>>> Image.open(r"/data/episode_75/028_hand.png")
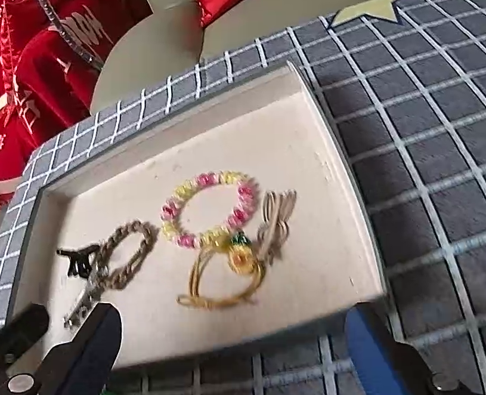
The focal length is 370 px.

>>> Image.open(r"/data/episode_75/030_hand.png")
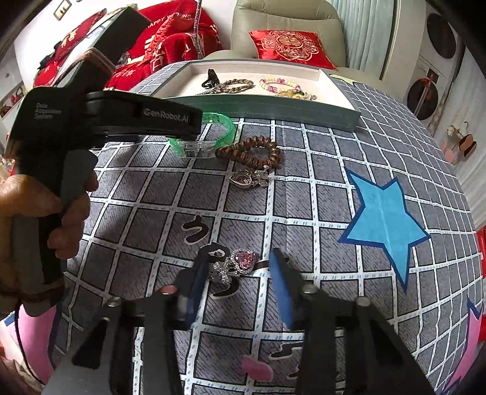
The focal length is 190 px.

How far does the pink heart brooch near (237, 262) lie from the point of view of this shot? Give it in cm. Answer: ~11.8 cm
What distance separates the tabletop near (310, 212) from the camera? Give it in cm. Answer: ~14.5 cm
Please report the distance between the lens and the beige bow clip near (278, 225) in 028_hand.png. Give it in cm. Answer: ~23.3 cm
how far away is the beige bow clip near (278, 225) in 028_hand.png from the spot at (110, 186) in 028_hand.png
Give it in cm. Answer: ~19.1 cm
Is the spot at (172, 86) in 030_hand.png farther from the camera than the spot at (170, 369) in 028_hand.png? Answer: yes
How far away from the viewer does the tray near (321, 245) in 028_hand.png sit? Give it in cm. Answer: ~21.3 cm
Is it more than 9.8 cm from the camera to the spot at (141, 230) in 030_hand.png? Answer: yes
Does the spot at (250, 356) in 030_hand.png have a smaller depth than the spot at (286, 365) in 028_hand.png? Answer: yes
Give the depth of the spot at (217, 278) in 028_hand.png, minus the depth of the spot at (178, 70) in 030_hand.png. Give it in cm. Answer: -4.5 cm
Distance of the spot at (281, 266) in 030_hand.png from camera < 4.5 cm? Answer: no
